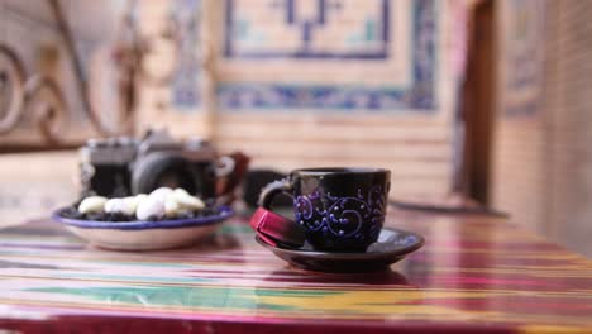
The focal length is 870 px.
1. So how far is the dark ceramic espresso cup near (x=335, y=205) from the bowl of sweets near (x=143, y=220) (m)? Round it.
~0.17 meters
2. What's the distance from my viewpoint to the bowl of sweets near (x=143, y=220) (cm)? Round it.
It's roughly 70 centimeters from the lens.
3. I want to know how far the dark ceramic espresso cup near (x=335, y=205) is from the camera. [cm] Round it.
I'd estimate 63 centimeters.
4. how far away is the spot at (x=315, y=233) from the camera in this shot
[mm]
I'd say 642 millimeters.
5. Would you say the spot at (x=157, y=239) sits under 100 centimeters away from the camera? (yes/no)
Yes
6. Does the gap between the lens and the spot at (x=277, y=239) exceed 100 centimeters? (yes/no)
No
